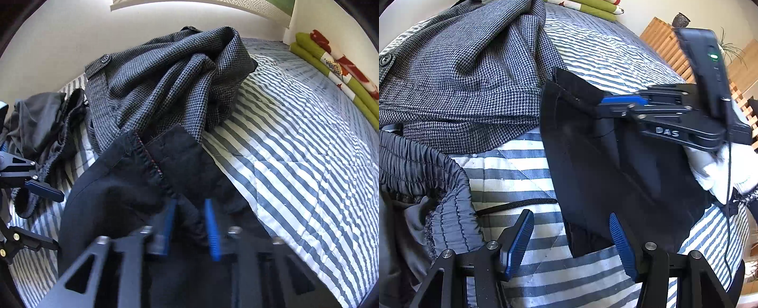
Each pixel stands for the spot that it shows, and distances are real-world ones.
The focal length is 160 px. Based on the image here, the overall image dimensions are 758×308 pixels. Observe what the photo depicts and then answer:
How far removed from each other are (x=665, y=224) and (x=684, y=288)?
0.138 m

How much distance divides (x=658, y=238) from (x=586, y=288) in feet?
0.324

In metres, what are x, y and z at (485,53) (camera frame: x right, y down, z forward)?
(-0.086, -0.109, 0.134)

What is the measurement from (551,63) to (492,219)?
178mm

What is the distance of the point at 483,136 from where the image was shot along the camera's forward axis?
135 mm

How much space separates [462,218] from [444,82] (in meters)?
0.128

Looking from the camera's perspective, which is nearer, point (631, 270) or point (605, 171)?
point (631, 270)

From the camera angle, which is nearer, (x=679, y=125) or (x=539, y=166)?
(x=679, y=125)

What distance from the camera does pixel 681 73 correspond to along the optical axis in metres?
0.784

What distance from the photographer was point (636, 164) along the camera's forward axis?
177mm

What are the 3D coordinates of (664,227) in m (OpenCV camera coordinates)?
(0.114, 0.084, 0.157)

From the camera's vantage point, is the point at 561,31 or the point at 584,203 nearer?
the point at 584,203

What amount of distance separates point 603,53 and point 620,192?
35.7 cm

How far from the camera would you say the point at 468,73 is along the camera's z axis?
0.422ft

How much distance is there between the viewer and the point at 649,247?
6.6 cm

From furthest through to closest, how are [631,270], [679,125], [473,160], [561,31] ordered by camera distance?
[561,31]
[473,160]
[679,125]
[631,270]

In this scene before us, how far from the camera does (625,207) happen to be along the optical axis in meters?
0.152

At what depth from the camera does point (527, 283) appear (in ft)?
0.303

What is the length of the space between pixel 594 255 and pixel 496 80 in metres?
0.183

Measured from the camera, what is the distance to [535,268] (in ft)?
0.331

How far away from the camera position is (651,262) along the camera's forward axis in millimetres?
56

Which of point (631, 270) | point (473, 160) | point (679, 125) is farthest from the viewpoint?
point (473, 160)

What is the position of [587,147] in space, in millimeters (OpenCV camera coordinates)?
(19, -6, 167)
